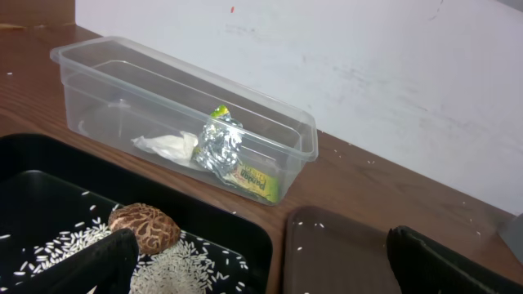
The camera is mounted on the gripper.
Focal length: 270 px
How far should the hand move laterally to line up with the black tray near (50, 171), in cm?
left: 21.6

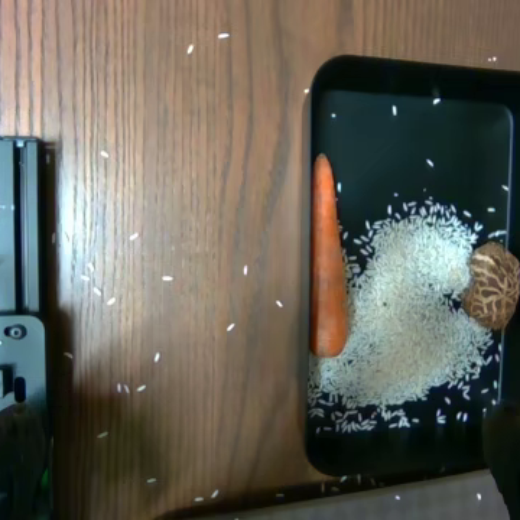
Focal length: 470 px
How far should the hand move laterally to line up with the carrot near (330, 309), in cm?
right: 4.3

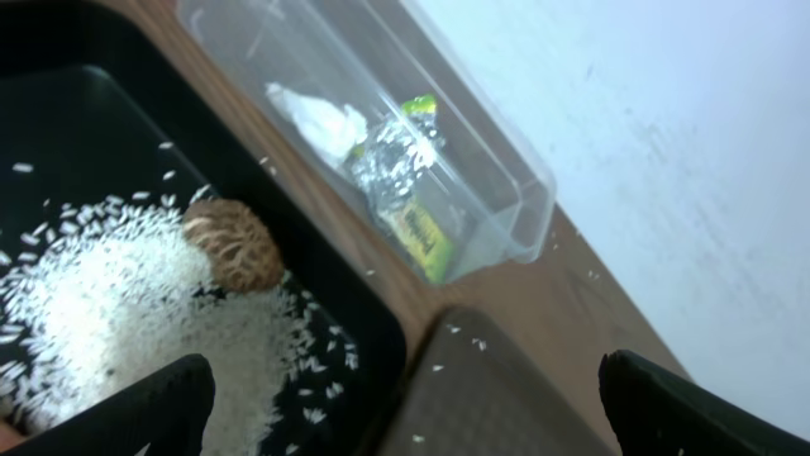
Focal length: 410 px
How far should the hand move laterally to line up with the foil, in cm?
left: 0.4

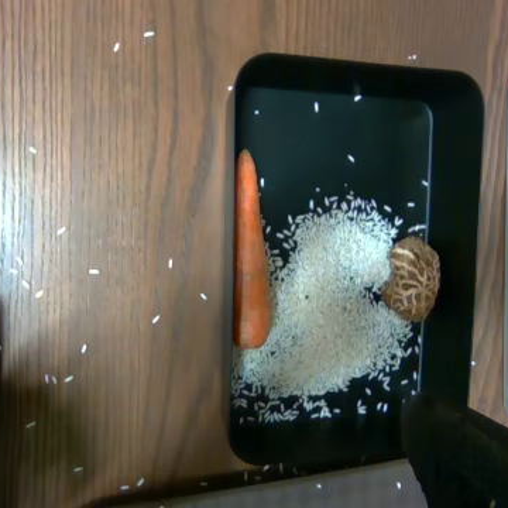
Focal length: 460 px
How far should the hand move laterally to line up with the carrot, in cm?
right: 4.3

